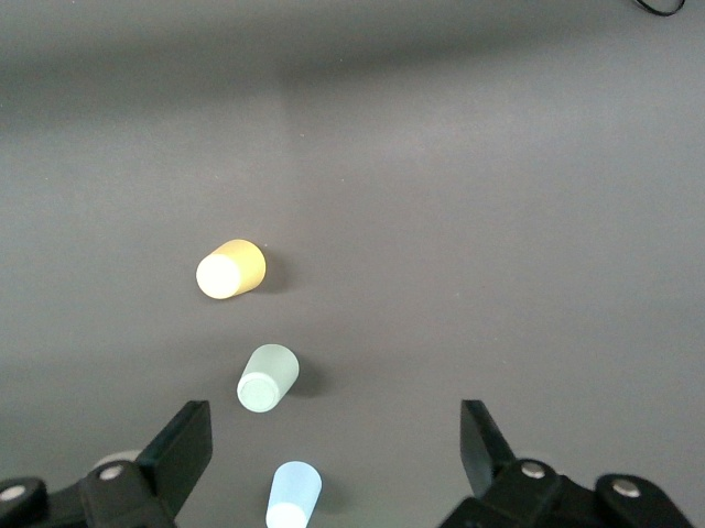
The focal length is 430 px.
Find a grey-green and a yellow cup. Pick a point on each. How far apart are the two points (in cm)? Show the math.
Grey-green: pixel (268, 377), depth ≈ 54.3 cm
Yellow cup: pixel (229, 271), depth ≈ 52.6 cm
Difference in the image plane ≈ 14.3 cm
Depth difference = 54.3 − 52.6 = 1.7 cm
Straight-line distance = √(difference in the image plane² + depth difference²) = √(14.3² + 1.7²) = 14.4 cm
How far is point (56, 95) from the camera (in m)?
0.58
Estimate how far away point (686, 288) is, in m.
0.59
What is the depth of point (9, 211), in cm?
61.5
